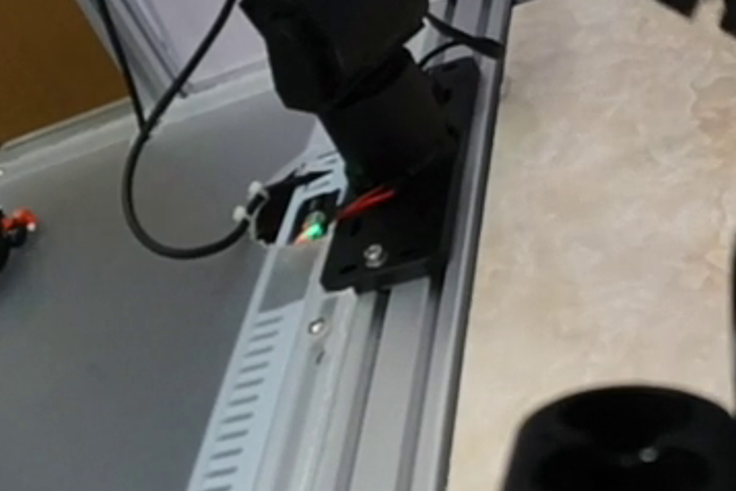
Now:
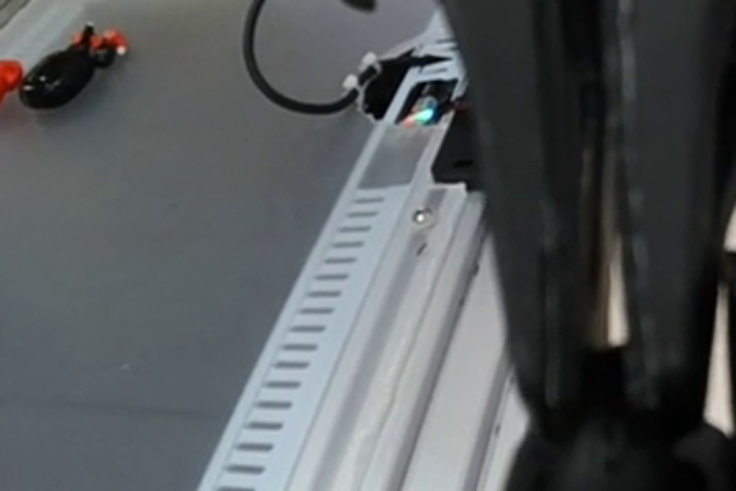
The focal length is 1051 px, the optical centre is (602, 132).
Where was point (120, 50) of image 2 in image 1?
[30, 227]
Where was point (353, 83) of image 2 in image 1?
[243, 214]
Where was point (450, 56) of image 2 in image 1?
[331, 169]
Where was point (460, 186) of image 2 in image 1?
[349, 291]
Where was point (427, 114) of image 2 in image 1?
[316, 228]
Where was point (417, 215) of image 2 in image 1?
[312, 326]
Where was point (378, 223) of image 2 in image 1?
[279, 341]
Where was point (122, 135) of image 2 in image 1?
[42, 307]
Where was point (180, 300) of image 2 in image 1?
[110, 451]
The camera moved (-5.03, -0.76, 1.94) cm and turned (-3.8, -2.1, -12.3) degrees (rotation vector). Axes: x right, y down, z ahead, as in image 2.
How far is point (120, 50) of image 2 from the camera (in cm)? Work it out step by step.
In image 1: (30, 227)
Lens distortion: too large to triangulate
Depth by eye ≈ 71.0 cm
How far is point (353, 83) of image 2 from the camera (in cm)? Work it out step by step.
In image 1: (243, 214)
Lens distortion: too large to triangulate
Depth by eye ≈ 60.3 cm
